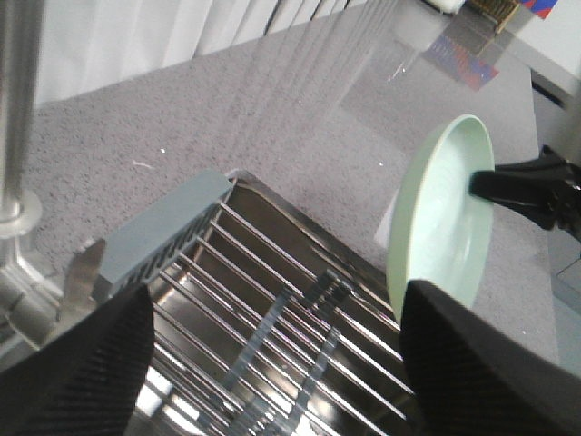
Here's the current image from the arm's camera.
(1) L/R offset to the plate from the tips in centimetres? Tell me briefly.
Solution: Close to 14 centimetres right.
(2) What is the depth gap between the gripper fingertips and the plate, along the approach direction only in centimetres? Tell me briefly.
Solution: 24 centimetres along the approach axis.
